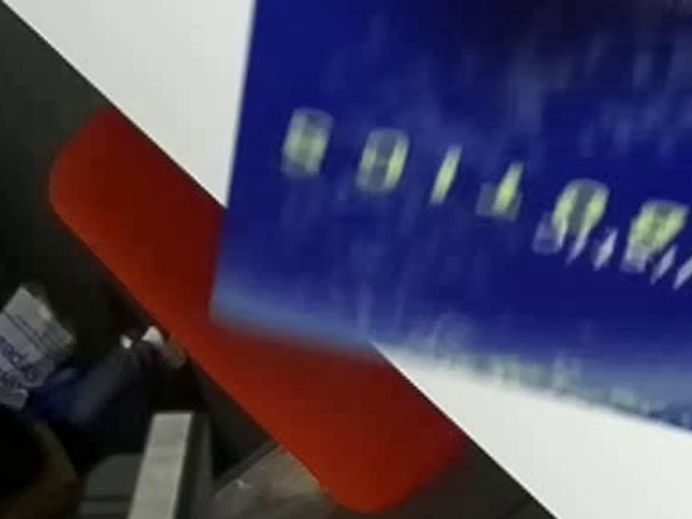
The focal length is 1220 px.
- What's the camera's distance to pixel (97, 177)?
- 1019 mm.
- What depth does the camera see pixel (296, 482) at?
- 2121 mm.
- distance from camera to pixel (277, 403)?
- 884 mm.
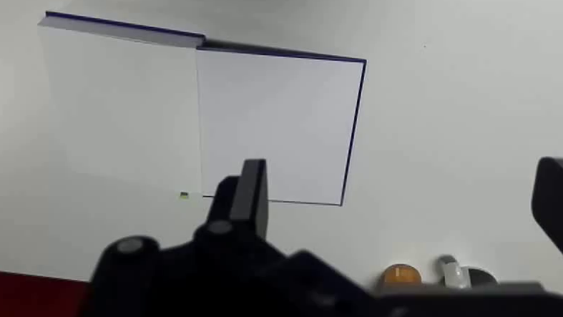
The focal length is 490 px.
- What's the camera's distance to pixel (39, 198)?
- 831 mm.
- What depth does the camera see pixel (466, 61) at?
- 550 mm.
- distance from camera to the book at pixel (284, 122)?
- 645 mm.
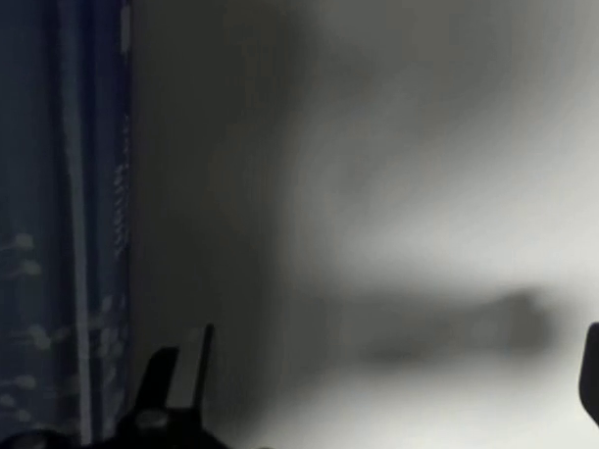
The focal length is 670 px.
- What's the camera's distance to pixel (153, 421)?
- 109 mm.
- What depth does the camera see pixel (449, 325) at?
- 179 mm.
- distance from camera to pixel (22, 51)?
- 115 mm.
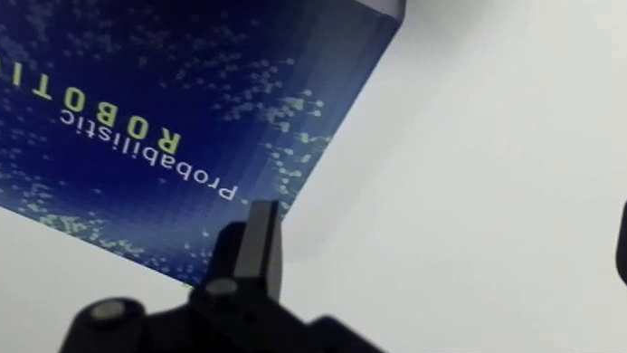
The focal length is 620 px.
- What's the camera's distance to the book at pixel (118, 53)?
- 295 mm.
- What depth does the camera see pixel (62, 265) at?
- 481 mm.
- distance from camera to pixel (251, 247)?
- 133 mm.
